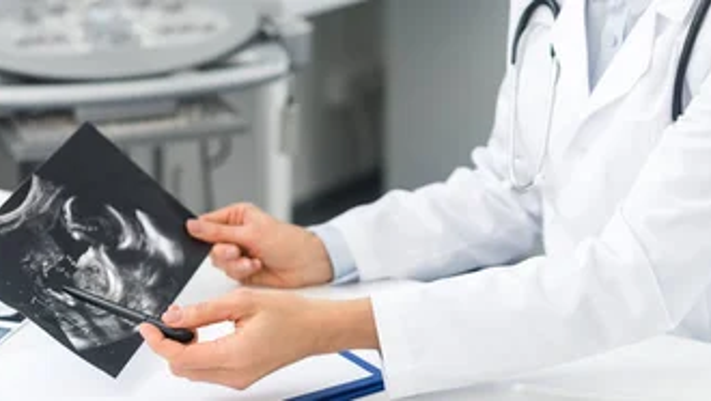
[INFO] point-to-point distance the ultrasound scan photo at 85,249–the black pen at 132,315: 10 cm.
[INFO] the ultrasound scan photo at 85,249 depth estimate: 213 cm.
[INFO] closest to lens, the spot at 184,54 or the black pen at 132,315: The black pen at 132,315.
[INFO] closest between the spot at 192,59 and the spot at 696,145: The spot at 696,145.
